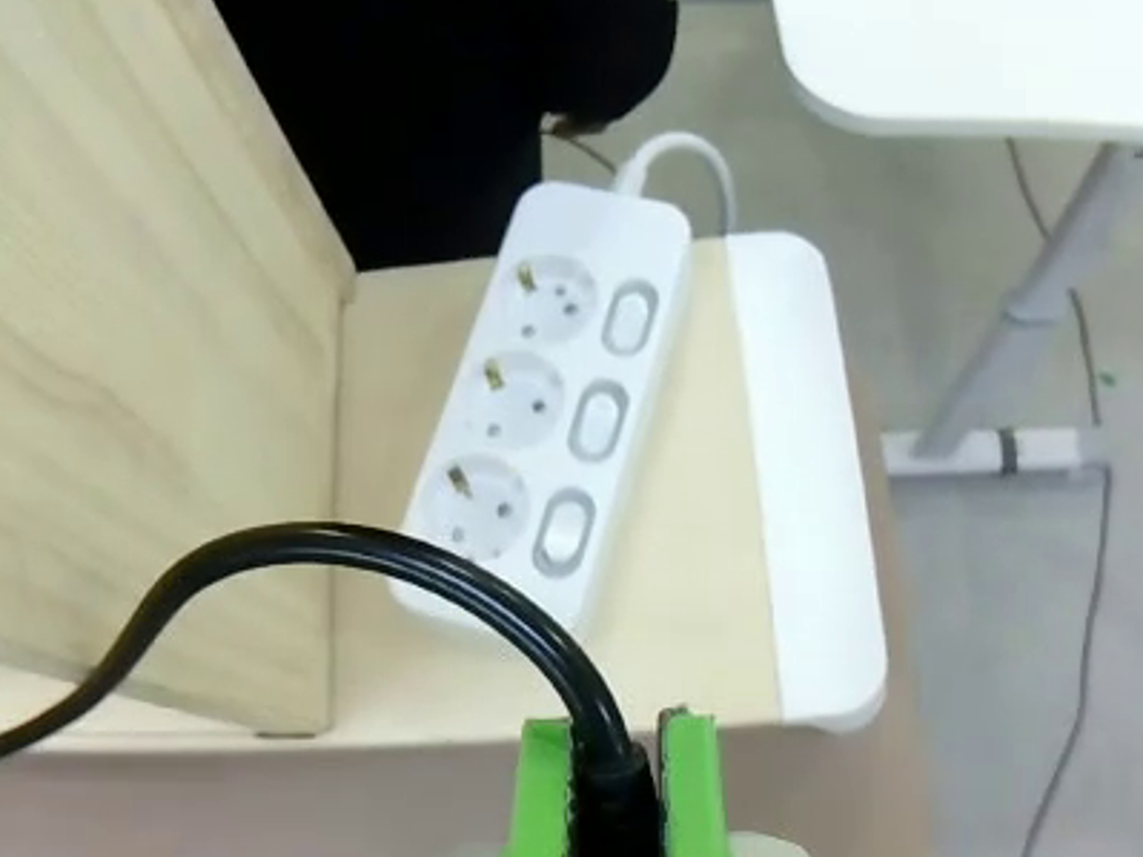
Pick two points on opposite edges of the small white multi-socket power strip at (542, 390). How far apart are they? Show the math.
True size: about 7.3 cm
Opposite edges: (461, 363), (646, 425)
Size in pixels = sqrt((646 - 461)^2 + (425 - 363)^2) = 195 px
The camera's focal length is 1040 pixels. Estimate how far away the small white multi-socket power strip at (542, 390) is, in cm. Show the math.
Distance from the camera = focal length * true size / size in pixels = 1040 * 7.3 / 195 = 38.9 cm
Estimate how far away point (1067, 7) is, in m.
0.524
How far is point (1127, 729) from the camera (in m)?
1.212
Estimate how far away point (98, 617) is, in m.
0.211
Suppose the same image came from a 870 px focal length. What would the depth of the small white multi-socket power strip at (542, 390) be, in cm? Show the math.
Distance from the camera = focal length * true size / size in pixels = 870 * 7.3 / 195 = 32.6 cm
